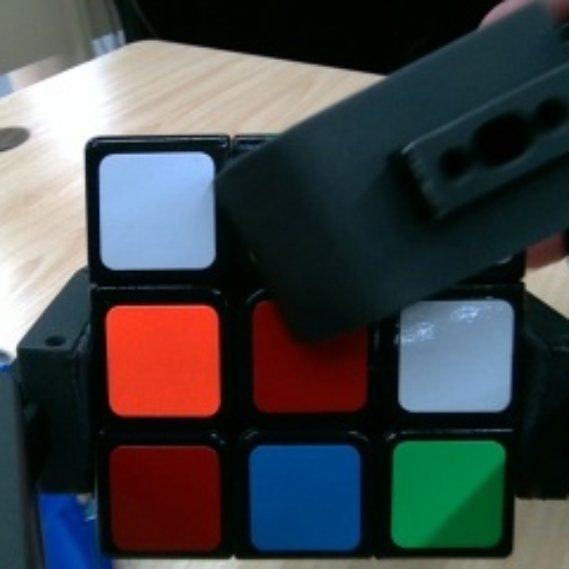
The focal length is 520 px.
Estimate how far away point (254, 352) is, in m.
0.071
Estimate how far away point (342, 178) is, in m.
0.068
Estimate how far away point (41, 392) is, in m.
0.072
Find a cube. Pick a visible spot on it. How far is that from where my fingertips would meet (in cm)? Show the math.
Where the fingertips would meet: at (276, 313), depth ≈ 11.2 cm
Cube: at (307, 356), depth ≈ 7.1 cm
Ahead = object depth - fingertip depth = 7.1 - 11.2 = -4.1 cm
Right of the fingertips ≈ 0.0 cm
Down from the fingertips ≈ 0.3 cm
Distance = √(ahead² + right² + down²) = √((-4.1)² + 0.0² + 0.3²) = 4.1 cm
